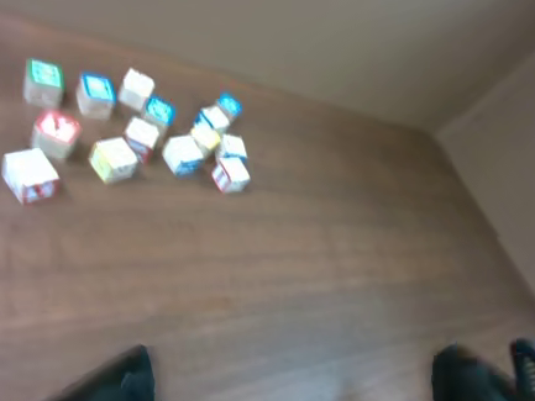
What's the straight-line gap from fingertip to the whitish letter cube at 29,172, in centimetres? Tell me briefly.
Approximately 34.5 cm.
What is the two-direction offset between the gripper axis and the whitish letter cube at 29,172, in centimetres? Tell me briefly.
You'd move 23.2 cm left and 3.8 cm down.
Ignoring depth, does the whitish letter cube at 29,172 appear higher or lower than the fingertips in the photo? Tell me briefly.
In the photo, the whitish letter cube at 29,172 appears higher than the fingertips.
